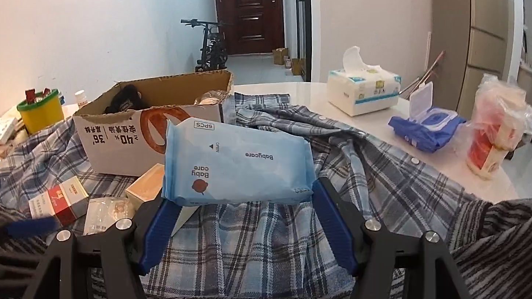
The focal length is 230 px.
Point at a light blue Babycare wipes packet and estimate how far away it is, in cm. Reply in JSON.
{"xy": [215, 163], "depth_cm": 9.9}
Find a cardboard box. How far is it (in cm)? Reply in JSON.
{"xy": [125, 142], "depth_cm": 24.1}
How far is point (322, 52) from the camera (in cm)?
141.3
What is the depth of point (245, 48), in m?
4.044
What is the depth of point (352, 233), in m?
0.066
